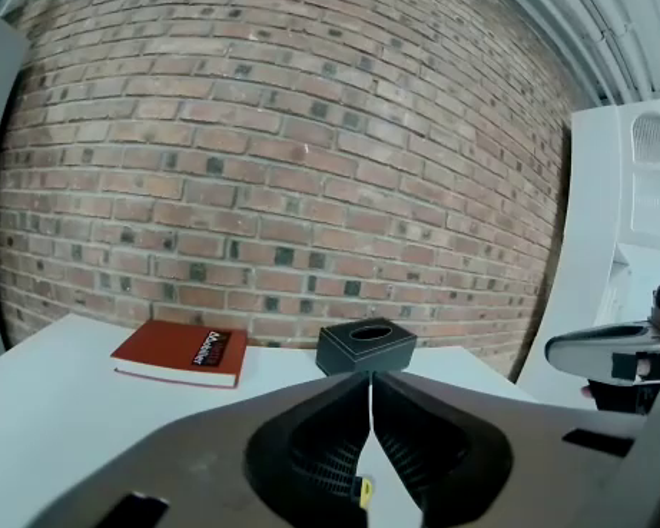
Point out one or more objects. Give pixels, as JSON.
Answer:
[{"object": "knife", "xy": [361, 490]}]

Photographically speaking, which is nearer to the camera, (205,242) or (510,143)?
(205,242)

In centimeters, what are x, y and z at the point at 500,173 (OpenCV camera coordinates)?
(56.8, -31.6, 56.7)

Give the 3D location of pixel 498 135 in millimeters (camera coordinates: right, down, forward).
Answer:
(559, -452, 538)

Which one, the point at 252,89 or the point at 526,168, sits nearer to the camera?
the point at 252,89

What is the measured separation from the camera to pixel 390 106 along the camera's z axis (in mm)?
462

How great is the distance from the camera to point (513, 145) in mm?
557

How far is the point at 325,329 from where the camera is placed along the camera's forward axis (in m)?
0.444

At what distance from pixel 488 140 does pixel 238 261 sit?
818mm

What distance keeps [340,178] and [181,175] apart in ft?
1.144

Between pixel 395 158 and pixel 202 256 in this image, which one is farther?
pixel 395 158

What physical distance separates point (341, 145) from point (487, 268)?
616 millimetres

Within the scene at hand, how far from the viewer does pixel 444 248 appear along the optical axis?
0.573m

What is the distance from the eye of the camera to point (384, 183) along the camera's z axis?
0.502 metres

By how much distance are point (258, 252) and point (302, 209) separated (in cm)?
13.6

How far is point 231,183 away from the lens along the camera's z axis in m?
0.436

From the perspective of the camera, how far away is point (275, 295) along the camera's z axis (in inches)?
19.77

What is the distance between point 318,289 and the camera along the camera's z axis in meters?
0.520
